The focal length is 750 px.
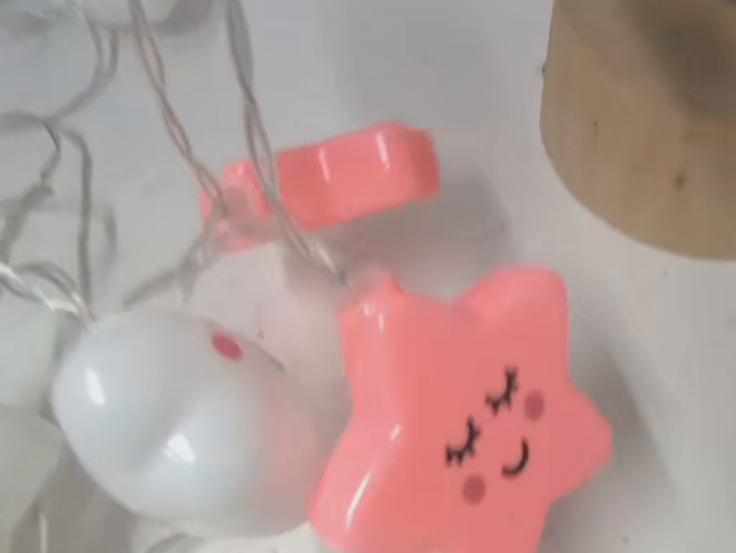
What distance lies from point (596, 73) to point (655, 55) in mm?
17

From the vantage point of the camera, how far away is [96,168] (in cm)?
25.4

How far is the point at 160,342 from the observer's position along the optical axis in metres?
0.157

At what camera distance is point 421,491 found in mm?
135

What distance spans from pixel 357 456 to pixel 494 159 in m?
0.147

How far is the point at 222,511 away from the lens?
15.6 cm

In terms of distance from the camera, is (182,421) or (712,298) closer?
(182,421)

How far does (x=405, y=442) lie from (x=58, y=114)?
193 millimetres

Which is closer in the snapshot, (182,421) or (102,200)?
(182,421)

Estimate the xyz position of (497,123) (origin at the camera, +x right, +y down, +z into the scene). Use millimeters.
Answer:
(48, -52, 268)

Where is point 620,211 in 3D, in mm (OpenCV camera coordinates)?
(82, -19, 231)

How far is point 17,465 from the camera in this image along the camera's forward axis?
0.161m

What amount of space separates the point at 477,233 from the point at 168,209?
98 millimetres

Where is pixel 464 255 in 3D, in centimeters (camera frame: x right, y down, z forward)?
(3.2, -0.6, 23.2)

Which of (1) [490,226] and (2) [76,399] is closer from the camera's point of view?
(2) [76,399]

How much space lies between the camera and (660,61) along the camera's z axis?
0.670 feet

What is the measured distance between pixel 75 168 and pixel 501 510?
0.178 m

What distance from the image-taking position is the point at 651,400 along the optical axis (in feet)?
0.665

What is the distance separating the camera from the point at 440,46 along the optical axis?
294mm

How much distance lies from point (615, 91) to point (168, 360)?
0.450 ft

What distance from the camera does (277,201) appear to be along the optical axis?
0.679ft
